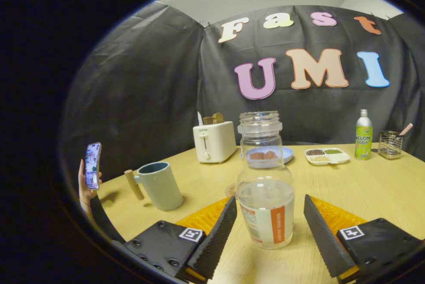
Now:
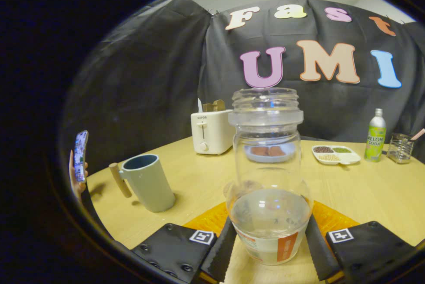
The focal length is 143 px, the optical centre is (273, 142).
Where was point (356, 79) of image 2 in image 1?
[345, 83]
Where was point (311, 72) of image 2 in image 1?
[301, 80]
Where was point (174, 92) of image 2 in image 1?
[175, 106]
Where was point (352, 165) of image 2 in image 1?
[342, 164]
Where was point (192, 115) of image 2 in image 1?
[194, 128]
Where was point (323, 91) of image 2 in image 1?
[314, 97]
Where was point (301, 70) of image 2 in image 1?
[292, 79]
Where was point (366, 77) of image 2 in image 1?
[354, 80]
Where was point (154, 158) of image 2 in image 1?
[165, 164]
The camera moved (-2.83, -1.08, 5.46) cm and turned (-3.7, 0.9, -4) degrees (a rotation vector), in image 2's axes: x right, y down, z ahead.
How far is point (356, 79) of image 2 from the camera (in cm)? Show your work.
Same point in image 1: (345, 83)
Lens distortion: too large to triangulate
Depth ≈ 68.1 cm
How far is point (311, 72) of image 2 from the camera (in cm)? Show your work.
Same point in image 1: (301, 80)
Lens distortion: too large to triangulate
Depth ≈ 77.4 cm
